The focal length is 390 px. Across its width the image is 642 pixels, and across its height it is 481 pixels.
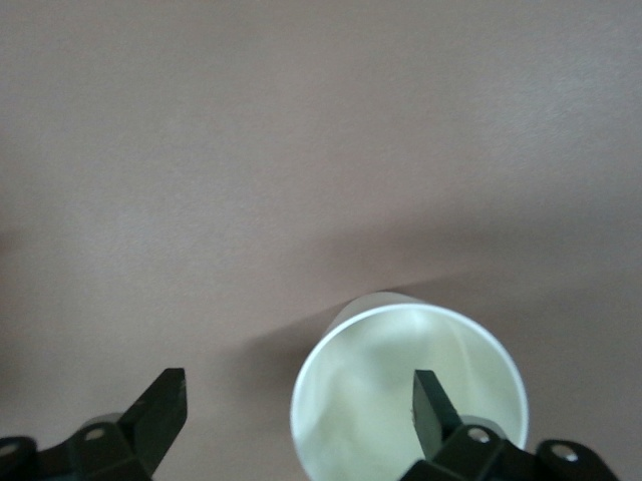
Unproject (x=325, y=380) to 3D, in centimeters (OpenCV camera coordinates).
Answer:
(0.1, 6.8, 19.5)

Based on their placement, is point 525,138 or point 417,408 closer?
point 417,408

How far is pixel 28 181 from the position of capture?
21.5 centimetres

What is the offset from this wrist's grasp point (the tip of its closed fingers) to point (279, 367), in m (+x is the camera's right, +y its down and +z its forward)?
(-0.014, 0.005, 0.048)

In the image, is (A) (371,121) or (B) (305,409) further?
(A) (371,121)

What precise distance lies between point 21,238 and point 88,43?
0.12 meters

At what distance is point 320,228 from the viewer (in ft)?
0.68

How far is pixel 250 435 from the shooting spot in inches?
8.46

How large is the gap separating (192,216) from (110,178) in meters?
0.05

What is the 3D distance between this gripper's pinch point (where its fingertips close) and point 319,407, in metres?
0.01

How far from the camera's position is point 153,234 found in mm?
213

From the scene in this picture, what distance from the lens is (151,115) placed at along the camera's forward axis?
21.0 cm

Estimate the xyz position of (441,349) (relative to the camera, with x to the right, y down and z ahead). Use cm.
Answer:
(6.1, 5.4, 20.0)

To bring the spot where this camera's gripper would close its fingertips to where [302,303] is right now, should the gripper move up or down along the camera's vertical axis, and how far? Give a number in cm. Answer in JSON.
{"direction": "up", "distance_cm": 3.1}

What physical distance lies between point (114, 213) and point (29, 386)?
4.39 inches

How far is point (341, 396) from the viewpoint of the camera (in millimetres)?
197

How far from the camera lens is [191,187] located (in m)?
0.21

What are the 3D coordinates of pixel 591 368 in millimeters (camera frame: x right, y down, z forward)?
(142, 66, 204)

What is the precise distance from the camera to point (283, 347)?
0.21 metres

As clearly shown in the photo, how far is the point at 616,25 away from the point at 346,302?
0.648ft

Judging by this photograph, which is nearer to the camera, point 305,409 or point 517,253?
point 305,409

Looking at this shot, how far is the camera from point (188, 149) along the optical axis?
0.21 metres

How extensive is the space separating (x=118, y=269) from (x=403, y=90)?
7.18 inches

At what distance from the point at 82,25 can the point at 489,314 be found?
0.27 m

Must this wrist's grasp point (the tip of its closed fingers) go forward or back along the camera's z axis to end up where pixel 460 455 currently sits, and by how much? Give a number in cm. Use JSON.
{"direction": "back", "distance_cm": 6.8}
